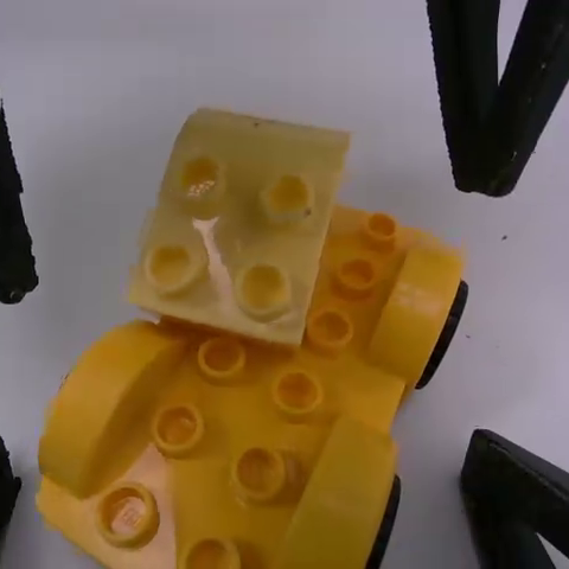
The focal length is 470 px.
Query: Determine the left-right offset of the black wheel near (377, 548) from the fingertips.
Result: right 2.2 centimetres
